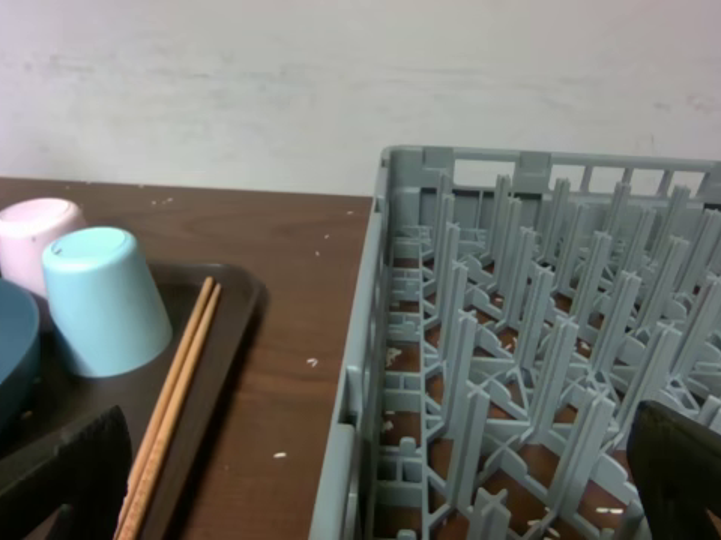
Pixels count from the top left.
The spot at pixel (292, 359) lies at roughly 356 mm from the camera.
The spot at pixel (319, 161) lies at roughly 594 mm from the camera.
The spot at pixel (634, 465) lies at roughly 82 mm from the camera.
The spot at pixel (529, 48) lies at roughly 502 mm from the camera.
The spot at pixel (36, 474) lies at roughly 75 mm from the camera.
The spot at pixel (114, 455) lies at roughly 91 mm from the camera.
